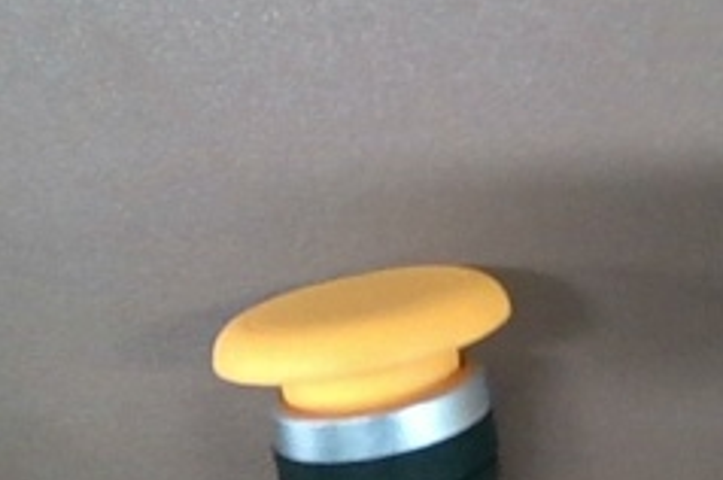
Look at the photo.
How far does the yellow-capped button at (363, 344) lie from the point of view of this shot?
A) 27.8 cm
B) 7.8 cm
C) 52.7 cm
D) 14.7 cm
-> D)
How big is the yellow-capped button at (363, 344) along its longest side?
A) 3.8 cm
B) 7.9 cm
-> A)
